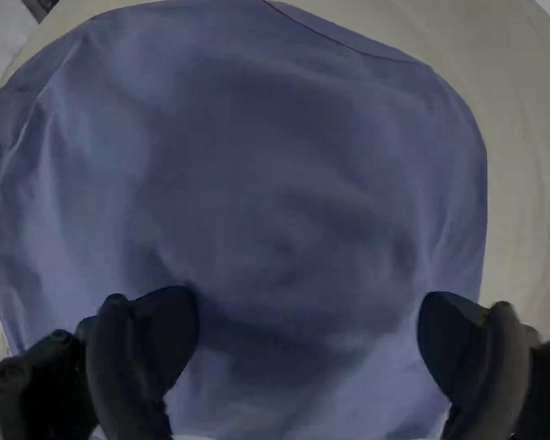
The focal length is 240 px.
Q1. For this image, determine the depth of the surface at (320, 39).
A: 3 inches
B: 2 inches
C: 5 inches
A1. C

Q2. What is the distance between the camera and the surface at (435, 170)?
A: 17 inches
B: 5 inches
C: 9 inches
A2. B

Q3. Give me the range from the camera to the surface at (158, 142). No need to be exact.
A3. 4 inches

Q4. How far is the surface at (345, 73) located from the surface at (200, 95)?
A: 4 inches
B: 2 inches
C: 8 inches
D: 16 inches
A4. A

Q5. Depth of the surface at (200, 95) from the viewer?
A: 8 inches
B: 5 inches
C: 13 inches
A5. B

